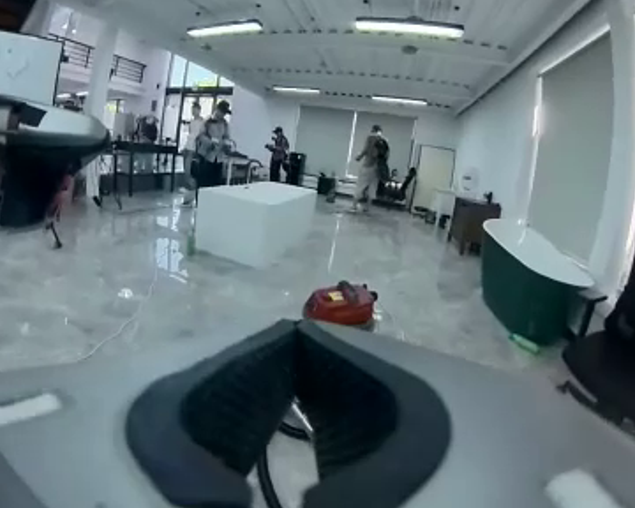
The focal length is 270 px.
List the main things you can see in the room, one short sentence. There are people, a green bathtub, a white box-shaped block, a red machine on the floor, tables and ceiling lights.
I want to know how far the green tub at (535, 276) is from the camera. 1.45 m or so.
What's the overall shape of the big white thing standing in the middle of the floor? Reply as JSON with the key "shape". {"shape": "rectangular box"}
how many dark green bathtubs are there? Just one
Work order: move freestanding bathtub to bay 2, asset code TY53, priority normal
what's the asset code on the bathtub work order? Asset code TY53
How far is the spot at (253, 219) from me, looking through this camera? Its depth is about 1.97 m.
